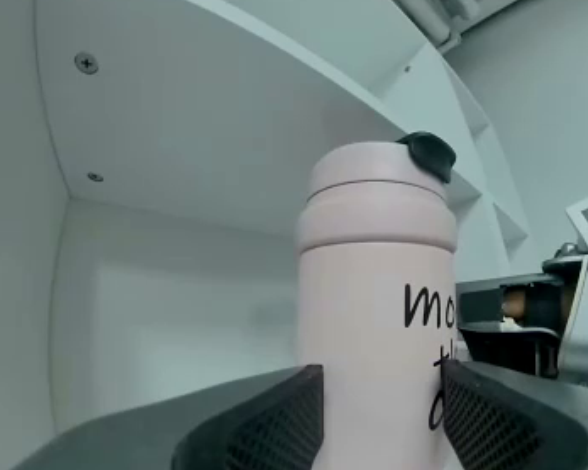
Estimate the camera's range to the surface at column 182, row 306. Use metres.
0.273m
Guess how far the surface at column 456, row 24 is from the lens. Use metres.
0.815m
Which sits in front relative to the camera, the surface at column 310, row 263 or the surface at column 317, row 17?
the surface at column 310, row 263
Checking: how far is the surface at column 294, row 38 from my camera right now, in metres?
0.368m
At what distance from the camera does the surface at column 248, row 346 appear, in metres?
0.291m
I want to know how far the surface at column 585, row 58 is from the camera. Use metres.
0.409m
